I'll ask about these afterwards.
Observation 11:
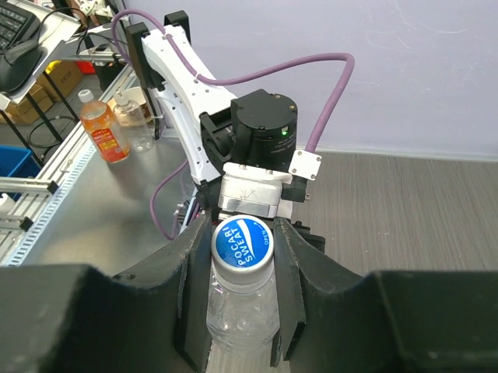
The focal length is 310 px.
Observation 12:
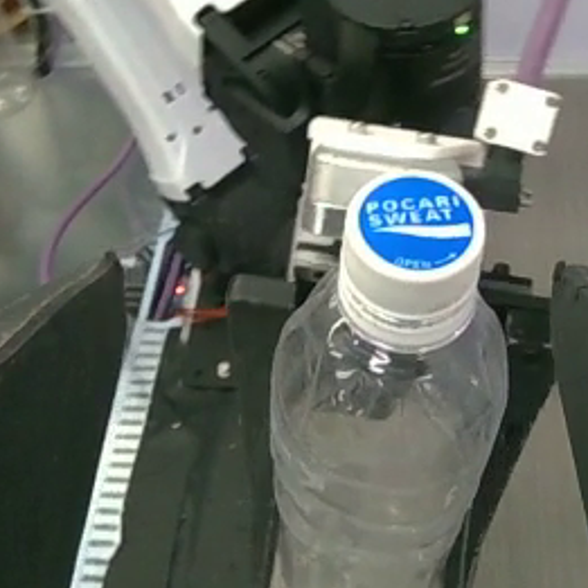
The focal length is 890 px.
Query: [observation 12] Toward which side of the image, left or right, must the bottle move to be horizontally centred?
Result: Left
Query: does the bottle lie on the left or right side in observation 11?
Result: Left
